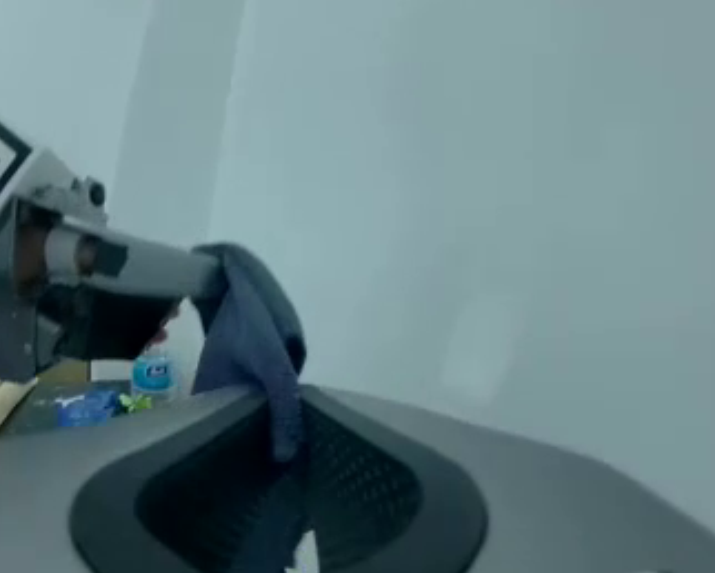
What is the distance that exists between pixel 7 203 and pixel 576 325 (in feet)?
1.137

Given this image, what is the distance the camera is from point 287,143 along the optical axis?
1.440ft

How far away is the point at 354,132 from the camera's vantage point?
1.155 ft

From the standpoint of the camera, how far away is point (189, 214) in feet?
1.905

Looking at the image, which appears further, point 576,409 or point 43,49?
point 43,49

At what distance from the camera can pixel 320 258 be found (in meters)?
0.390

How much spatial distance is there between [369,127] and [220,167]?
383mm

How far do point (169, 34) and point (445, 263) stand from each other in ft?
2.188

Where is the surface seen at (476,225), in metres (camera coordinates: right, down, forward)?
(0.095, -0.046, 0.263)

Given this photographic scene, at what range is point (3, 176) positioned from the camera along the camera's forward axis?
0.366ft

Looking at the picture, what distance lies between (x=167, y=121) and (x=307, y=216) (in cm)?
38.2

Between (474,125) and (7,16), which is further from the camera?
(7,16)

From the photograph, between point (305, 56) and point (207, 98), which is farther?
point (207, 98)

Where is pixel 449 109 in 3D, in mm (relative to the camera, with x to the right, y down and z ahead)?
(86, -151, 272)

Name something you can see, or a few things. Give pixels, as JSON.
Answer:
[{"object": "cloth", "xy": [254, 305]}]

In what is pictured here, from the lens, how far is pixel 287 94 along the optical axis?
1.450 feet

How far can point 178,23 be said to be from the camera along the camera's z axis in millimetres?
479

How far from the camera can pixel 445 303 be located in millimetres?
283
